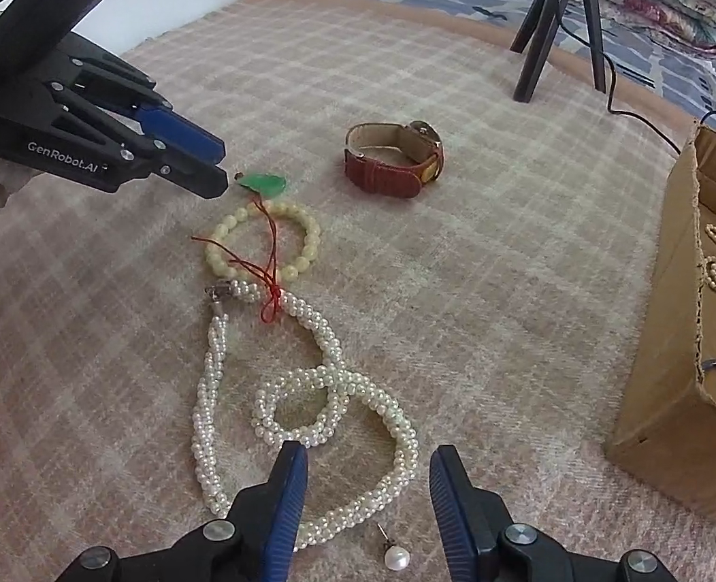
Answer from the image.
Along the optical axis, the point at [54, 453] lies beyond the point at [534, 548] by 8.2 centimetres.
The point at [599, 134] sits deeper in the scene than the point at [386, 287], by 10.5 centimetres.
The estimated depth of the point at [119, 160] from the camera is 14.8 centimetres.
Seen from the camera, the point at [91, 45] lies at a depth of 17.7 centimetres.
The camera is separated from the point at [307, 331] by 18.2 centimetres.
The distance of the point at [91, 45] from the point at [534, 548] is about 29.4 centimetres.
